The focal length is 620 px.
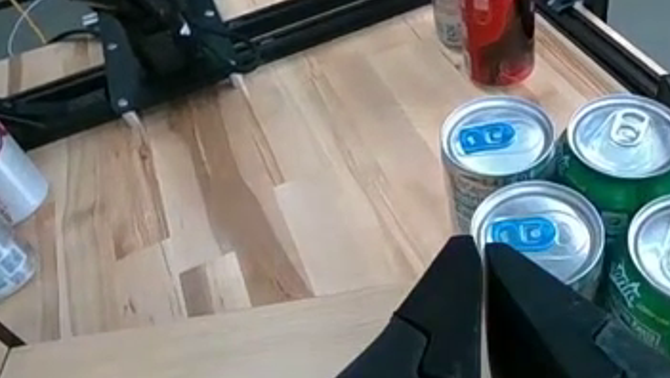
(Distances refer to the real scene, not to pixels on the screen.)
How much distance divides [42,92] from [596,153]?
23.06 inches

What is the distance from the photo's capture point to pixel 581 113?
0.284m

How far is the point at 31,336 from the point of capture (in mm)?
490

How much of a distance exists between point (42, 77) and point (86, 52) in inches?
2.05

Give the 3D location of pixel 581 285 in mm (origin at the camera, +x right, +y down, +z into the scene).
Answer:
(89, 35, 216)

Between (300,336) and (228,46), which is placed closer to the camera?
(300,336)

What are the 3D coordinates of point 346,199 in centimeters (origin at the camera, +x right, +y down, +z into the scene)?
(1.1, 0.8, 51.0)

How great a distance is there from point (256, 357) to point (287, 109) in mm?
281

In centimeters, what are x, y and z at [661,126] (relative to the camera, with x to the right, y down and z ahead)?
(15.2, -2.9, 26.8)

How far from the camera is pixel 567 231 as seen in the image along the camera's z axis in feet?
0.757

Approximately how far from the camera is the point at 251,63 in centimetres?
65.3

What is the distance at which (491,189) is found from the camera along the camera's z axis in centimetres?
26.1

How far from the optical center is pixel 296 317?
39.6 centimetres

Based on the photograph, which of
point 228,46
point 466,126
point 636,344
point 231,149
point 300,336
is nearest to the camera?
point 636,344

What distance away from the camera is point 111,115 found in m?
0.642

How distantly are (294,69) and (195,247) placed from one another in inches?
8.80

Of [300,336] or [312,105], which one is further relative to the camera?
[312,105]

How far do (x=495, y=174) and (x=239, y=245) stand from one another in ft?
0.943

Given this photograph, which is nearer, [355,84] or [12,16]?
[355,84]

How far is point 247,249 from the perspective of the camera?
0.499m

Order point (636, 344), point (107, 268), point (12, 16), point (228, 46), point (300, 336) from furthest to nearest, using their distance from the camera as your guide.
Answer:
point (12, 16) → point (228, 46) → point (107, 268) → point (300, 336) → point (636, 344)

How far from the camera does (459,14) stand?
568mm

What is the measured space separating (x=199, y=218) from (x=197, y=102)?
156 mm
